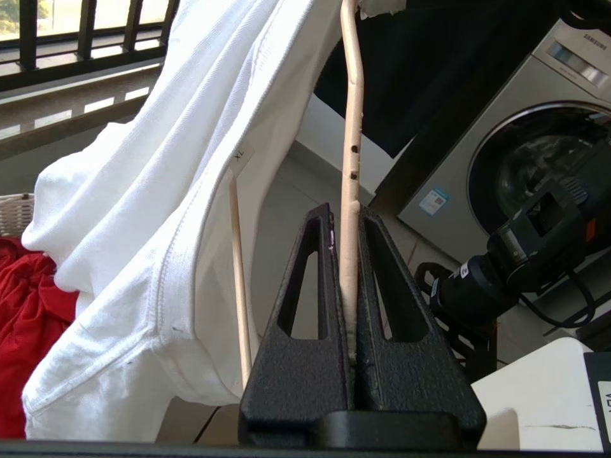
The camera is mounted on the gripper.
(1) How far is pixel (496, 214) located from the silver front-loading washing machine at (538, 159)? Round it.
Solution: 22 centimeters
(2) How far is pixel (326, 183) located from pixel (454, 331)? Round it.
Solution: 100 centimeters
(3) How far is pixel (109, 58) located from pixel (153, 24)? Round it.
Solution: 20 centimeters
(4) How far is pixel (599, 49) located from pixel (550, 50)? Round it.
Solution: 12 centimeters
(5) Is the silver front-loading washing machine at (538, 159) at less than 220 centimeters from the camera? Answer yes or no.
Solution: Yes
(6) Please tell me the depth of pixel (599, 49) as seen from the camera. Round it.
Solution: 109 centimeters
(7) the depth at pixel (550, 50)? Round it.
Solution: 112 centimeters
